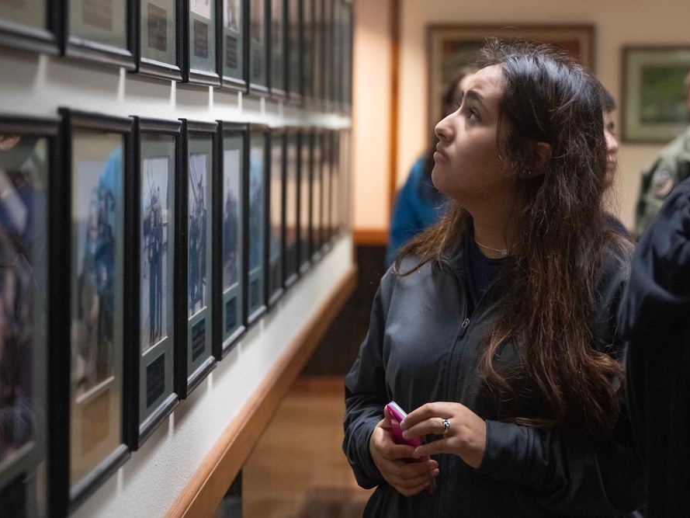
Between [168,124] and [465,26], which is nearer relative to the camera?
[168,124]

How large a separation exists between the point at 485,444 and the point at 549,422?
16cm

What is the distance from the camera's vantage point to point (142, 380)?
197cm

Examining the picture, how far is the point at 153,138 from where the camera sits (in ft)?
6.57

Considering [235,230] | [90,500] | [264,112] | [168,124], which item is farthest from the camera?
[264,112]

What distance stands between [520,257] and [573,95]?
14.7 inches

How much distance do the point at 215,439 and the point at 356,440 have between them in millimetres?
979

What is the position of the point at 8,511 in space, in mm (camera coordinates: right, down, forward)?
(-490, 367, 1349)

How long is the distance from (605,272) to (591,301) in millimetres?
81

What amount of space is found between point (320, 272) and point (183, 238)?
3.61 metres

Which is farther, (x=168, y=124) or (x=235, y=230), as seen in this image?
(x=235, y=230)

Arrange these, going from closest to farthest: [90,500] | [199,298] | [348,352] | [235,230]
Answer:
[90,500] < [199,298] < [235,230] < [348,352]

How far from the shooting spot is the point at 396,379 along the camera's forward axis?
2032 millimetres

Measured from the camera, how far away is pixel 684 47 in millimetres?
8428

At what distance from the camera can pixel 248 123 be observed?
10.4 ft

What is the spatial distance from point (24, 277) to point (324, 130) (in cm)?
432

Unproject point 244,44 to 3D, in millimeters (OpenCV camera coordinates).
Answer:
(-331, -702, 3042)

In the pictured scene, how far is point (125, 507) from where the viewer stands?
197 centimetres

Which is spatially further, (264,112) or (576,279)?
(264,112)

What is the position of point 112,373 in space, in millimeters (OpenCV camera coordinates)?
(-448, 221, 1785)

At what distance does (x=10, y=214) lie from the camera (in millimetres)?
1306

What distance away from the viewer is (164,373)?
218 centimetres

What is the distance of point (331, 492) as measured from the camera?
527 centimetres
